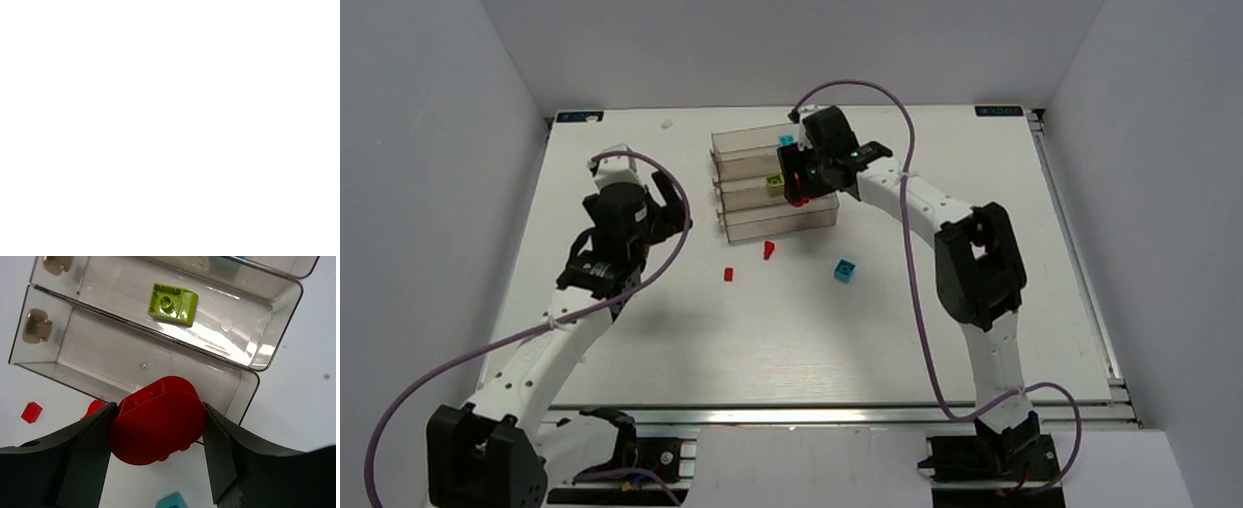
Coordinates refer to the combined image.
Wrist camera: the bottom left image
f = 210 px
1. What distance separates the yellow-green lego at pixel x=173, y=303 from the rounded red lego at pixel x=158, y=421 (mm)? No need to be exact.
The vector from the yellow-green lego at pixel x=173, y=303 to the rounded red lego at pixel x=158, y=421 has a length of 142 mm.
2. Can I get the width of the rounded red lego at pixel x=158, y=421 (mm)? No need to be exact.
The rounded red lego at pixel x=158, y=421 measures 61 mm across.
